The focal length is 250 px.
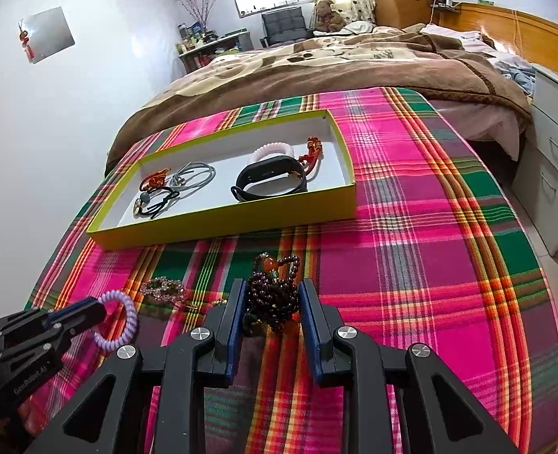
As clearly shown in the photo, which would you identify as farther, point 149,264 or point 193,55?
point 193,55

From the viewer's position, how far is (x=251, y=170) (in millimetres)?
224

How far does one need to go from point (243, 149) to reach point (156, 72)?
2303 mm

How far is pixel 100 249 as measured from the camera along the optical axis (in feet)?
0.80

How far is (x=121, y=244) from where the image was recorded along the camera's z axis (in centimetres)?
22.6

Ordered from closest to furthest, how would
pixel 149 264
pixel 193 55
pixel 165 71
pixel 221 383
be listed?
pixel 221 383
pixel 149 264
pixel 165 71
pixel 193 55

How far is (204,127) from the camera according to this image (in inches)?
16.30

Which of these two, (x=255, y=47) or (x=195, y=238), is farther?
(x=255, y=47)

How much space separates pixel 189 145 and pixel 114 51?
2.01 meters

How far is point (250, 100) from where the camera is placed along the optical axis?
69.6 cm

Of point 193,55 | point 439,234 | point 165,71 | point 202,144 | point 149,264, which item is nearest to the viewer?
point 439,234

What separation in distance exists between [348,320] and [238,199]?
0.461ft

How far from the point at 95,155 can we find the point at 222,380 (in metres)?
1.80

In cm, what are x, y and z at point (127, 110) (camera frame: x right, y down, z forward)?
(-119.5, -92.7, 152.1)

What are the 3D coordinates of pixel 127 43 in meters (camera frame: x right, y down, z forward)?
(-1.288, -1.583, 1.364)

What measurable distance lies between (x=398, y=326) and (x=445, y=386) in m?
0.08

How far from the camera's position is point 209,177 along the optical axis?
0.27 m

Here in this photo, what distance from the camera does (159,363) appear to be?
2.45 inches

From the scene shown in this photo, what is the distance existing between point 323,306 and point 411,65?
895mm

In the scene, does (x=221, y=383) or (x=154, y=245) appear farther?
(x=154, y=245)

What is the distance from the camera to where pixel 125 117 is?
151.1 centimetres

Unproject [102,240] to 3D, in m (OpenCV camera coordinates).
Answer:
(-0.195, 0.016, 0.222)

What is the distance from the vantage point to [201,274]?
7.31 inches
